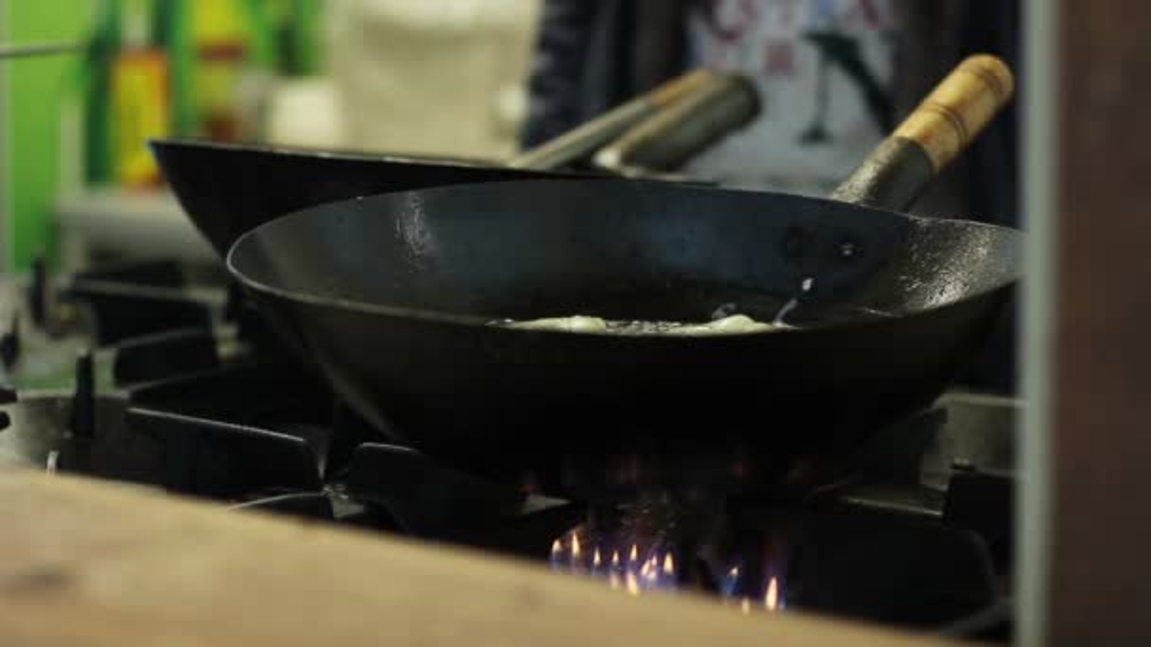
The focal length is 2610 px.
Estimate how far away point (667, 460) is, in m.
1.062
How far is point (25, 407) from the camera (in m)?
1.391
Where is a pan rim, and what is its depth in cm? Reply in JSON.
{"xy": [566, 332], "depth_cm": 103.6}
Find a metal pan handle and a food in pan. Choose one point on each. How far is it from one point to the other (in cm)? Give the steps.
Metal pan handle: pixel (610, 123), depth ~ 157.6 cm
Food in pan: pixel (646, 326), depth ~ 127.3 cm
Difference in the image plane ~ 12.3 cm
Depth difference = 157.6 - 127.3 = 30.3 cm
Straight-line distance = sqrt(difference in the image plane**2 + depth difference**2) = sqrt(12.3**2 + 30.3**2) = 32.7 cm
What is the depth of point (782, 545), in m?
1.184
